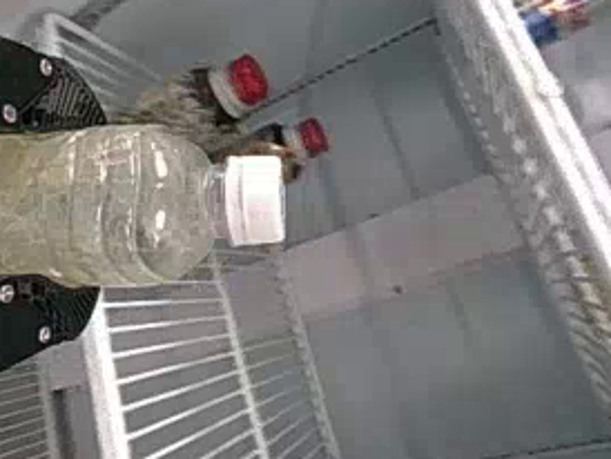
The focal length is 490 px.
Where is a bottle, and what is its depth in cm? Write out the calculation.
Pixel: (92, 208)
Edge pixels: (70, 132), (70, 286)
Span in pixels = 286 - 132 = 154 px
Physical span ≈ 4.9 cm
Depth = focal length × physical span / span in pixels = 490 × 4.9 / 154 = 15.6 cm
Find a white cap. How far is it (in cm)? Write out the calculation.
Pixel: (253, 172)
Edge pixels: (255, 157), (255, 243)
Span in pixels = 243 - 157 = 86 px
Physical span ≈ 2.9 cm
Depth = focal length × physical span / span in pixels = 490 × 2.9 / 86 = 16.5 cm
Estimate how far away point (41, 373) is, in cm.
77.4
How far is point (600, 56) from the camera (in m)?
0.51
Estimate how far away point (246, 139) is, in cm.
48.9
